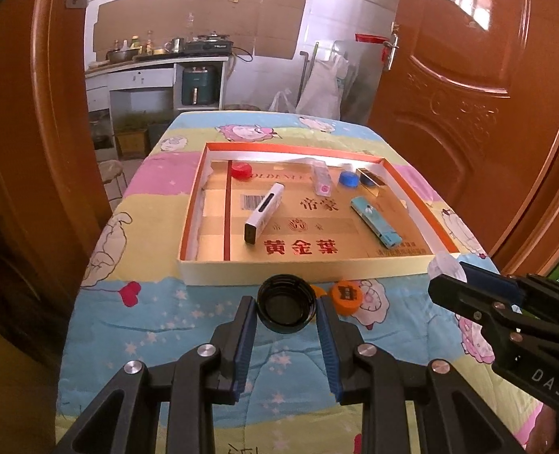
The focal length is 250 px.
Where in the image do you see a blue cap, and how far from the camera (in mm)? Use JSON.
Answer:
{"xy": [349, 179], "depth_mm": 353}

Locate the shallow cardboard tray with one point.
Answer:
(301, 272)

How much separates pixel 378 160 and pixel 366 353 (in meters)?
0.387

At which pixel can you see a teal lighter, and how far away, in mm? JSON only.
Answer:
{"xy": [375, 227], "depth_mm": 277}

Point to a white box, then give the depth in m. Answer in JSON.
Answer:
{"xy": [263, 213], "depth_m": 0.244}

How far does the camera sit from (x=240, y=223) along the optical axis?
264mm

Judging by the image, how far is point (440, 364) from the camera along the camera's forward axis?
0.060 metres

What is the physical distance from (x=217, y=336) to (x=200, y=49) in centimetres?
164.7

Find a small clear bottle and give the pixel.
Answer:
(321,179)

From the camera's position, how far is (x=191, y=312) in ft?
0.594

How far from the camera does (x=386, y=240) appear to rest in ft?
0.866

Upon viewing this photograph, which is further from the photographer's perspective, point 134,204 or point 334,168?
point 334,168

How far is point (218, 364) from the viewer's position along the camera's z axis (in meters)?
0.074

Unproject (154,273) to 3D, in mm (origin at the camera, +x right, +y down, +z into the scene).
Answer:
(-113, 41, 201)

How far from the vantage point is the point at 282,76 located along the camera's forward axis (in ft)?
5.833

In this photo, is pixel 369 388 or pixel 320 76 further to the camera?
pixel 320 76

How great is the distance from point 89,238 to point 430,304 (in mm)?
363

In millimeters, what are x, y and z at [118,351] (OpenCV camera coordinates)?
(-124, 92, 142)

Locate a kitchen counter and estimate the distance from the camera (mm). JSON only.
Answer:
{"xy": [156, 74], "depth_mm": 1229}

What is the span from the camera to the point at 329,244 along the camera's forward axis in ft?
0.852

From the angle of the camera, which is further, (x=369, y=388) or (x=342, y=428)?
(x=342, y=428)

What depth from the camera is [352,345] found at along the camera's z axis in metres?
0.079

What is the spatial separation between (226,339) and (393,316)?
17.4 centimetres
